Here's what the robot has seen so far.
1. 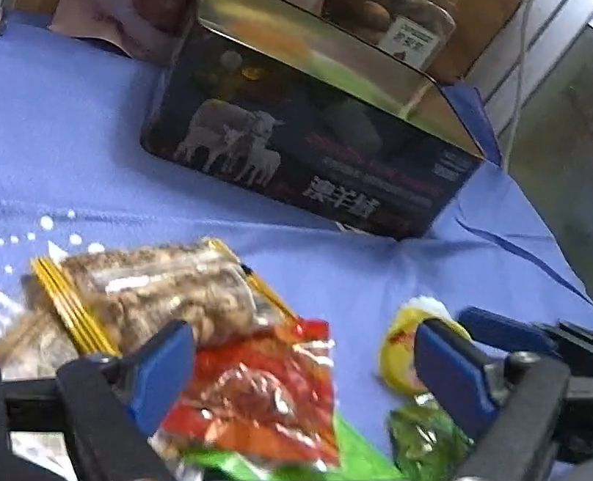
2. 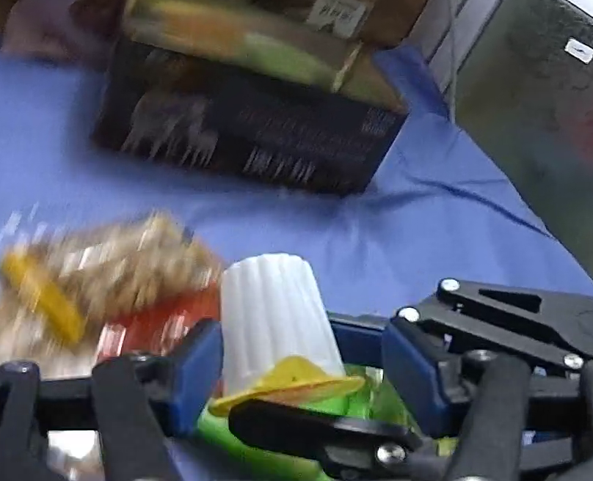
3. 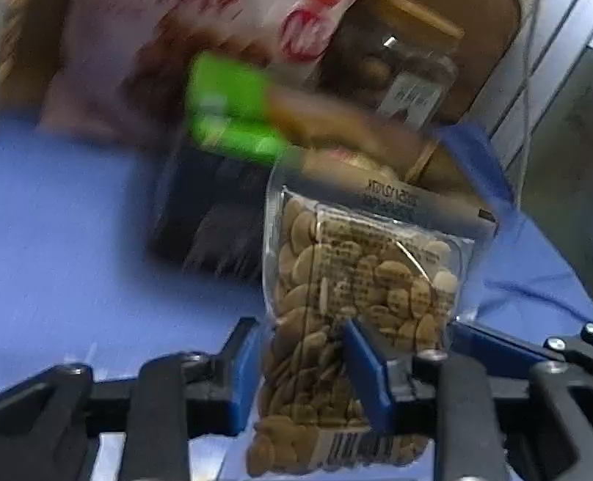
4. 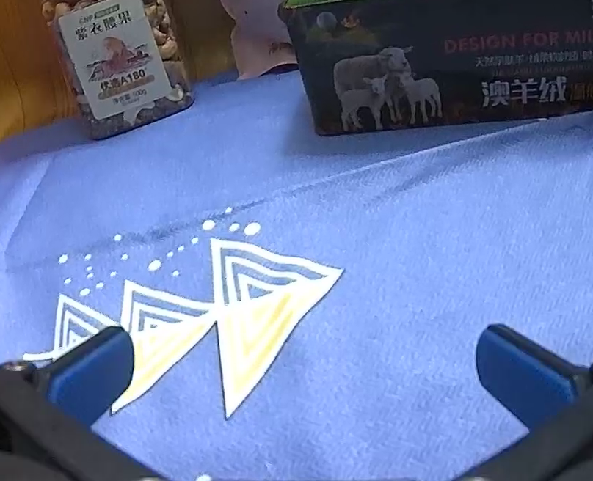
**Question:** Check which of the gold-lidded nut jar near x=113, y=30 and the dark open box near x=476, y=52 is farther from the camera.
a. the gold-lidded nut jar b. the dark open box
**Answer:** a.

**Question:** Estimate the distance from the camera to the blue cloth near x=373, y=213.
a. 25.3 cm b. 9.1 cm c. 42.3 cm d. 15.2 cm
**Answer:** a.

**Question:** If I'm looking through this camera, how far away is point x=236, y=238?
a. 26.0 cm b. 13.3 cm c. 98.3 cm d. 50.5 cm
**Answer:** a.

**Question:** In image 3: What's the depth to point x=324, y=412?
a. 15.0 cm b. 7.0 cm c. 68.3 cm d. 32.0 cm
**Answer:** a.

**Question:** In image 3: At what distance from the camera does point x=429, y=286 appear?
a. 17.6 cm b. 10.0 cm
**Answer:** a.

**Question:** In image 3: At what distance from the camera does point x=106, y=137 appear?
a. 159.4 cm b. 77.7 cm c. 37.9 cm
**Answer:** c.

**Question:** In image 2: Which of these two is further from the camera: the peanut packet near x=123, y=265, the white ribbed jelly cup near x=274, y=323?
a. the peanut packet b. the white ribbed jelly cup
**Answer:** a.

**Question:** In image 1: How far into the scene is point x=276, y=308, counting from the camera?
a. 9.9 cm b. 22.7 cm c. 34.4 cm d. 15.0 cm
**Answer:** b.

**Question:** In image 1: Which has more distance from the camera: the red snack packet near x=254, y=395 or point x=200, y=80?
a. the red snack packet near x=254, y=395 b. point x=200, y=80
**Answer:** b.

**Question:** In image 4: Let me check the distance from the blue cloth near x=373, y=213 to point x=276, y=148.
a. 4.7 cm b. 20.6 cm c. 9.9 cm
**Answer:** c.

